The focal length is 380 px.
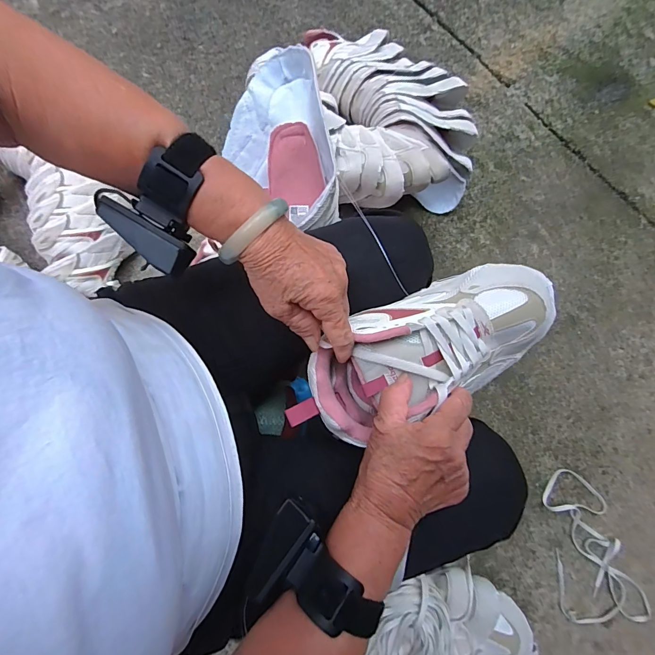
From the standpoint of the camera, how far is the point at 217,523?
29.4 centimetres

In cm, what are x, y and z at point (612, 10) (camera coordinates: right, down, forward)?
(77.1, -85.7, 101.8)

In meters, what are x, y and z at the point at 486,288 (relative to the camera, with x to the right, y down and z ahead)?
(0.147, -0.036, 0.348)

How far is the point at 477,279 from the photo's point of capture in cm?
35.7

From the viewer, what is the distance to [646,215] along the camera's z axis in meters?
0.888

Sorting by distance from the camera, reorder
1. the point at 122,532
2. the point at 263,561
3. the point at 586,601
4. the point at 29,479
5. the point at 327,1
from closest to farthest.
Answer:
the point at 29,479
the point at 122,532
the point at 263,561
the point at 586,601
the point at 327,1

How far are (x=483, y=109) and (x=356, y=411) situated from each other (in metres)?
0.933

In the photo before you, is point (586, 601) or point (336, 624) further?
point (586, 601)

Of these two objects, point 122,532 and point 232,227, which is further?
point 232,227

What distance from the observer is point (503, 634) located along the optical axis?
583mm

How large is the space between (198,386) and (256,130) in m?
0.320

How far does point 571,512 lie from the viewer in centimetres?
73.7

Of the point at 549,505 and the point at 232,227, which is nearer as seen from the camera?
the point at 232,227

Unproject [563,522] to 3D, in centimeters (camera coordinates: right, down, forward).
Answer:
(46.6, 38.5, 74.5)

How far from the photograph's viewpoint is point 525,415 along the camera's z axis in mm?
786

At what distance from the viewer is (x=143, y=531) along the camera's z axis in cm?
20.7

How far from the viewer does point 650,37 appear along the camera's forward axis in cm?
100.1

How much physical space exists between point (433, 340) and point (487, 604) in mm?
519

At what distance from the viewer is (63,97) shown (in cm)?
22.4

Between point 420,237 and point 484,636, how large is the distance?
616 mm

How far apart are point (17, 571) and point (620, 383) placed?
0.991 meters

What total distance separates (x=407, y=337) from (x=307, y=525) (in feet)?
0.549

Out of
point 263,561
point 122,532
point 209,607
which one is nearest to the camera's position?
point 122,532
